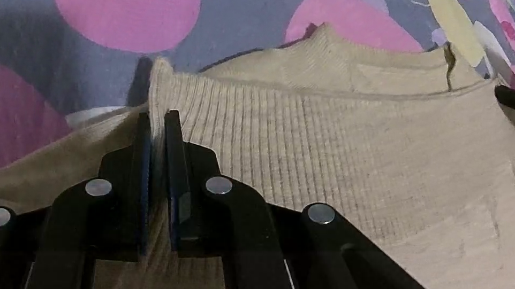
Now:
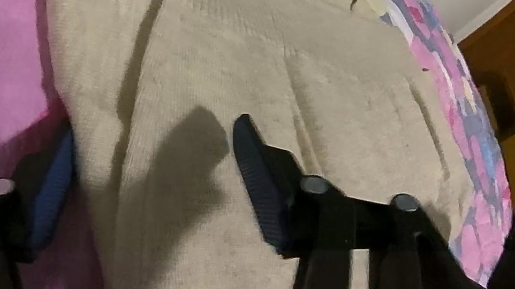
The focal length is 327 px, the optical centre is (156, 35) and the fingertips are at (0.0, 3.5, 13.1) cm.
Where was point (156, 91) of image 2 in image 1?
out of view
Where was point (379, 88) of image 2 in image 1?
[479, 204]
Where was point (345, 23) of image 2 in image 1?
[441, 121]
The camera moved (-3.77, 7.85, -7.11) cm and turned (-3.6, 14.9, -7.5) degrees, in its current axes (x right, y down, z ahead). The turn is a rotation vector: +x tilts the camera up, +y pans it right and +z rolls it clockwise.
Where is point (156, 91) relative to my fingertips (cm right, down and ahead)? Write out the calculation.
Match in image 1: out of view, so can't triangulate
Depth by eye ≈ 12.3 cm
Right of the camera = (x - centre x) · depth / focal length = (156 - 156) · 12.3 / 327 = 0.0 cm
Down from the camera = (y - centre y) · depth / focal length = (91 - 35) · 12.3 / 327 = 2.1 cm
Offset = (right, down, depth) - fingertips = (0.0, 2.1, 12.3) - (0.0, 3.5, 13.1) = (0.0, -1.4, -0.8) cm
Between the fingers? maybe
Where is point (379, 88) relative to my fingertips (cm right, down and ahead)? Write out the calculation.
Match in image 1: (479, 204)
Lens distortion: too large to triangulate
Depth by eye ≈ 23.2 cm
Right of the camera ≈ 19.3 cm
Down from the camera ≈ 4.5 cm
Offset = (right, down, depth) - fingertips = (19.3, 4.5, 23.2) - (0.0, 3.5, 13.1) = (19.3, 1.0, 10.1) cm
Between the fingers? no
